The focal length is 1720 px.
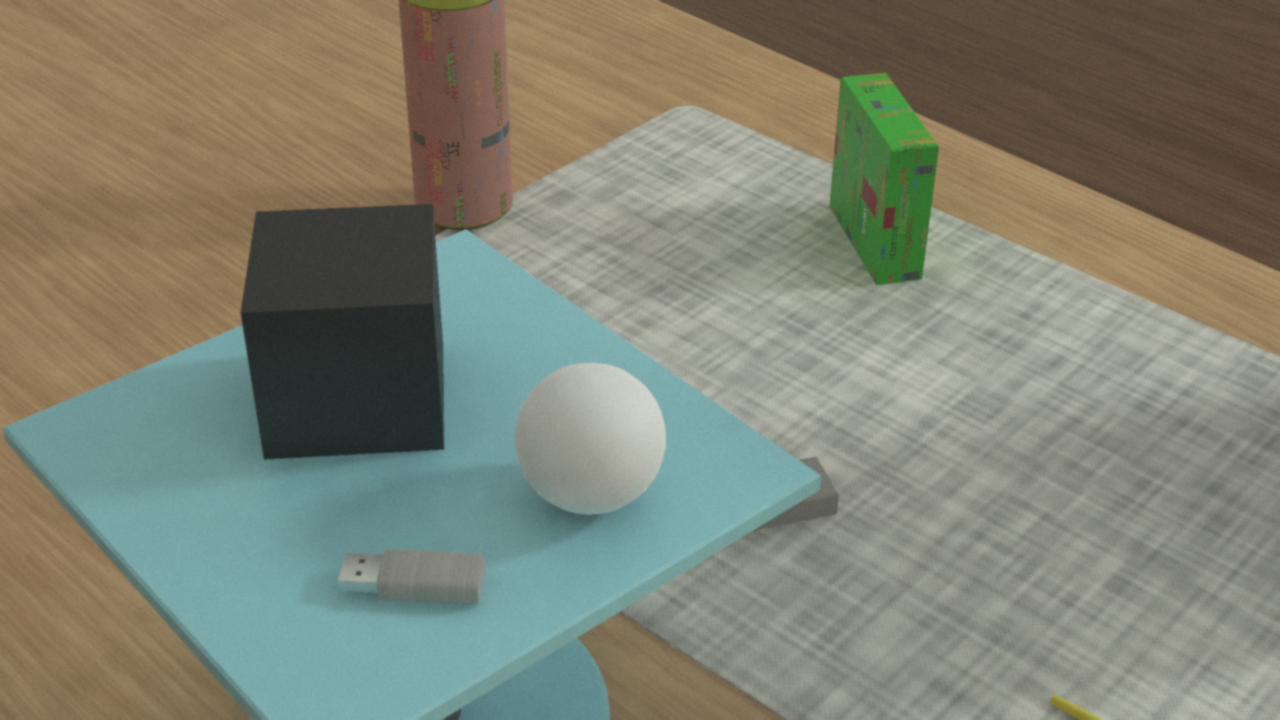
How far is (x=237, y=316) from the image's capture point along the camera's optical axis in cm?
85.7

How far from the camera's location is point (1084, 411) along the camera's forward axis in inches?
31.46

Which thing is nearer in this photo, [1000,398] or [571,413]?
[571,413]

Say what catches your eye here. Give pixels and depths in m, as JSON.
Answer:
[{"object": "ball", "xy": [590, 438], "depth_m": 0.510}, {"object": "box", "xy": [883, 178], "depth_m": 0.848}]

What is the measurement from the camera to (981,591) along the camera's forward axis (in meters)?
0.703

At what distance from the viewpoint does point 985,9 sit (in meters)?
2.808

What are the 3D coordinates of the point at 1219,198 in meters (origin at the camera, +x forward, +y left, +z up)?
(2.339, -0.788, 0.220)

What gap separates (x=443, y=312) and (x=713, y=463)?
0.418ft

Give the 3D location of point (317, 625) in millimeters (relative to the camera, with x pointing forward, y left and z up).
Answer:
(501, 94, -77)

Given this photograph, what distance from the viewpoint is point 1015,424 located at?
2.595 feet

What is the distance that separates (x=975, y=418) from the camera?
79.4 centimetres

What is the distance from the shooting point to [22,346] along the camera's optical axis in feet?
2.741

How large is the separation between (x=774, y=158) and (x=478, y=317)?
39.5 centimetres

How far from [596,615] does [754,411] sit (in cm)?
30.0

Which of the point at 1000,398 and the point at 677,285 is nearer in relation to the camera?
the point at 1000,398

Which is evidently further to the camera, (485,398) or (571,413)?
(485,398)

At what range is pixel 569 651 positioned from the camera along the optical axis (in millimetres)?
666

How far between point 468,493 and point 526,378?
0.062m
